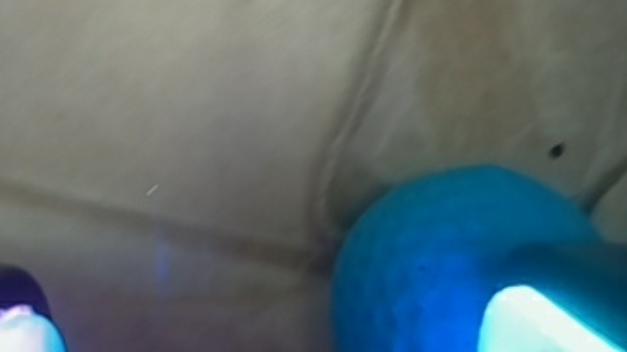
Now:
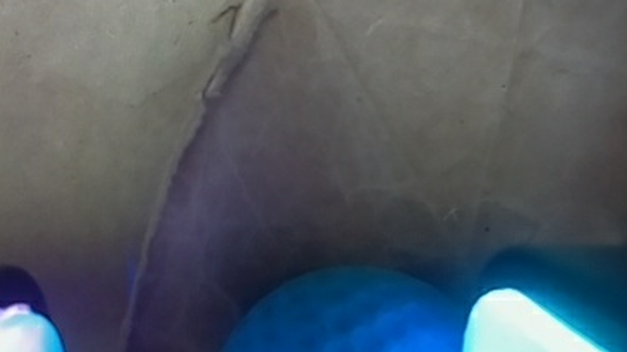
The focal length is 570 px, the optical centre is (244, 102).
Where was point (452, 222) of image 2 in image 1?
[602, 93]
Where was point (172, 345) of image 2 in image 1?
[351, 187]
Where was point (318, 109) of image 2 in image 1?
out of view
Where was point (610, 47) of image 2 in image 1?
out of view
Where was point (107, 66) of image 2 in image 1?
out of view
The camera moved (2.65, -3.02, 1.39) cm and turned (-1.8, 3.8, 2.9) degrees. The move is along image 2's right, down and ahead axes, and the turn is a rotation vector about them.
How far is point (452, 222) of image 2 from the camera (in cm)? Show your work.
Same point in image 1: (602, 93)
Lens distortion: too large to triangulate
Depth ≈ 10.0 cm
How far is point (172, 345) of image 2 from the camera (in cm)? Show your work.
Same point in image 1: (351, 187)
Lens distortion: small
Corrected for the turn = (351, 187) rotated by (1.8, -3.8, -2.9) degrees = (316, 164)
Shift in y = 164 - 345 = -181 px
Pixels from centre = 164 - 102 = 62 px
Depth = (focal length × move down - pixels from centre × move ahead) / shift = (570 × (-3.02) - 62 × 1.39) / (-181) = (-1721.4 - 86.18) / (-181) = -1807.58 / (-181) = 10.0 cm
